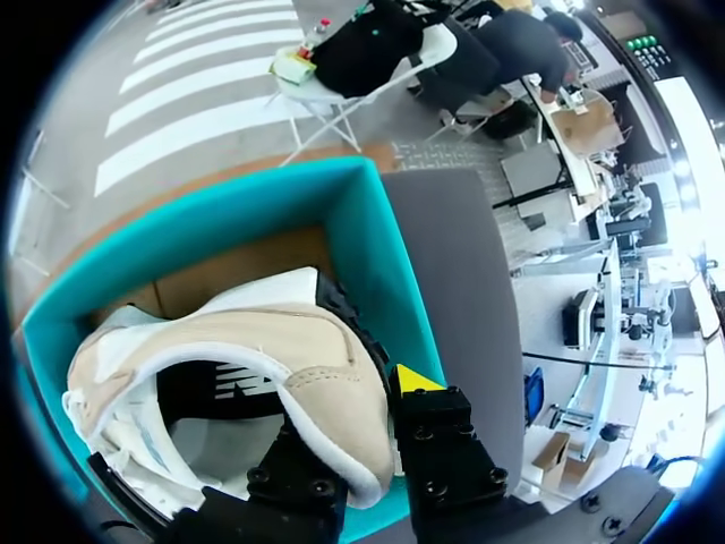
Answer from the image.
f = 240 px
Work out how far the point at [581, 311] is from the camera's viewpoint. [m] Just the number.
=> 1.87
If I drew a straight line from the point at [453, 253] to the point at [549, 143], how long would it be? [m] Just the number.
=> 1.78
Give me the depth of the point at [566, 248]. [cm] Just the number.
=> 150
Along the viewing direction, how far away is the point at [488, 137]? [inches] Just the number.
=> 66
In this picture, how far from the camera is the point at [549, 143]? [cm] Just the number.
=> 124
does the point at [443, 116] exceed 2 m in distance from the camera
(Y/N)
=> N.
